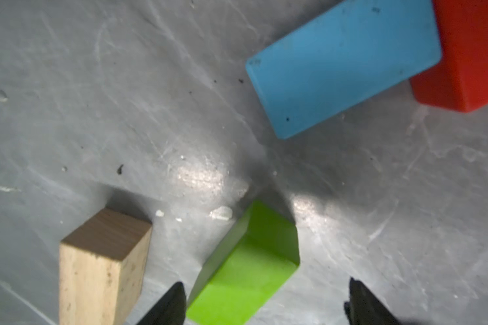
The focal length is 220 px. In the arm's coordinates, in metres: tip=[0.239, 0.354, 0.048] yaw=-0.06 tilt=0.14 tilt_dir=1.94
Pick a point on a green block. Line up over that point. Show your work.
Green block: pixel (244, 272)
Where the gripper would land: (259, 280)
Gap right in the picture ~ -0.007 m
Gap up in the picture ~ 0.005 m
Picture right, in the arm's axes = (cos(yaw), sin(yaw)) = (cos(-0.06), sin(-0.06)) = (0.998, -0.060)
Picture up, in the arm's axes = (-sin(yaw), cos(yaw)) = (0.060, 0.998)
Move = gap right * picture right + gap up * picture up = -0.007 * (0.998, -0.060) + 0.005 * (0.060, 0.998) = (-0.007, 0.005) m
Goal = tip + move = (0.239, 0.354) + (-0.007, 0.005) = (0.232, 0.359) m
Distance to move = sqrt((-0.007)**2 + 0.005**2) = 0.009 m
Lined up already (within 0.02 m)? 0.009 < 0.02, so yes
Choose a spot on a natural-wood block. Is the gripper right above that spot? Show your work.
Natural-wood block: pixel (101, 272)
Where the gripper would land: (259, 280)
Gap right in the picture ~ -0.078 m
Gap up in the picture ~ -0.001 m
Picture right, in the arm's axes = (cos(yaw), sin(yaw)) = (cos(-0.06), sin(-0.06)) = (0.998, -0.060)
Picture up, in the arm's axes = (-sin(yaw), cos(yaw)) = (0.060, 0.998)
Move = gap right * picture right + gap up * picture up = -0.078 * (0.998, -0.060) + (-0.001) * (0.060, 0.998) = (-0.078, 0.004) m
Goal = tip + move = (0.239, 0.354) + (-0.078, 0.004) = (0.161, 0.358) m
Distance to move = sqrt((-0.078)**2 + 0.004**2) = 0.078 m
Lined up (within 0.02 m)? 0.078 >= 0.02, so no
